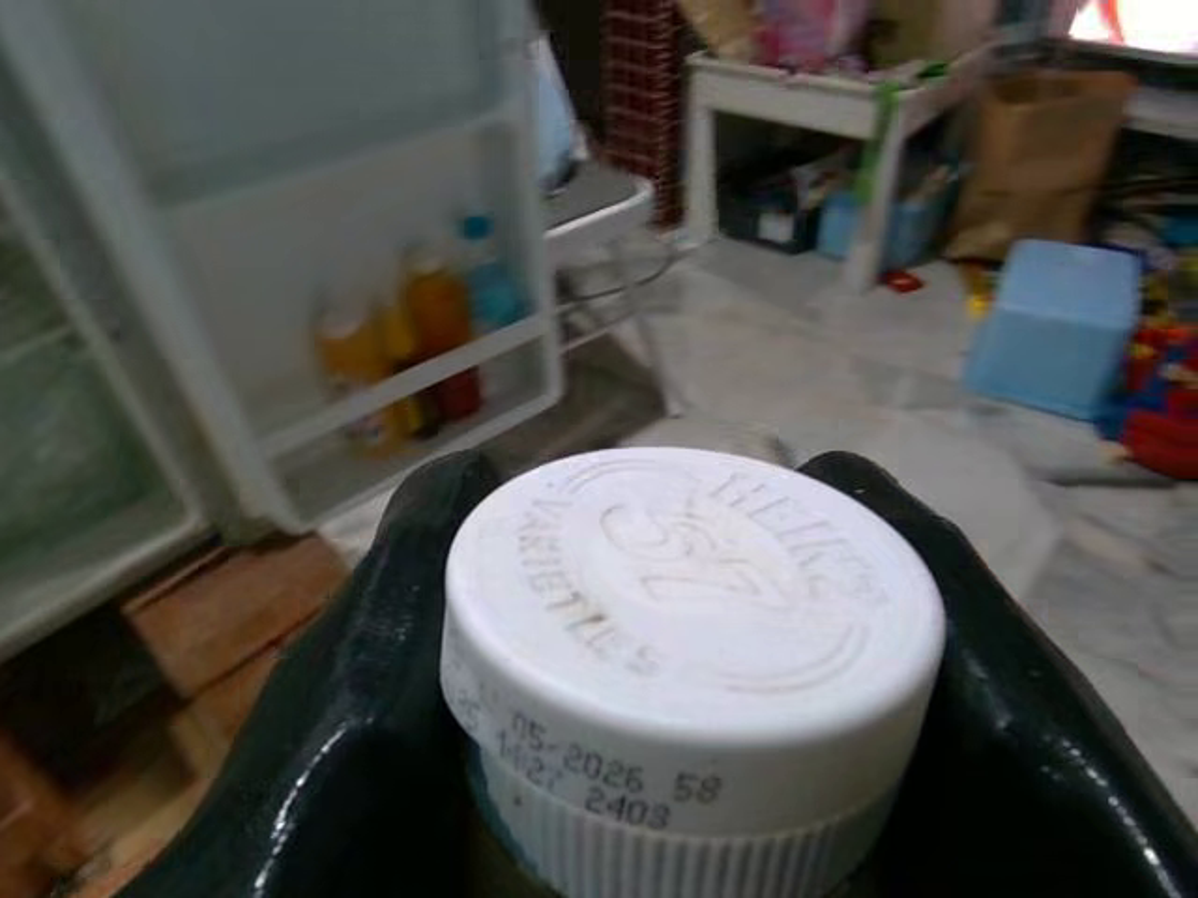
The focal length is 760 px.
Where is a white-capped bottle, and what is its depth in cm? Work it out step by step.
Location: (693, 648)
Endpoints: (438, 672), (936, 672)
Span in pixels = 936 − 438 = 498 px
Actual span ≈ 3.8 cm
Distance = focal length × actual span ÷ span in pixels = 760 × 3.8 ÷ 498 = 5.8 cm
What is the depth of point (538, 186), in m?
0.78
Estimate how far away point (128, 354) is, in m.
0.67
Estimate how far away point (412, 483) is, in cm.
7.9
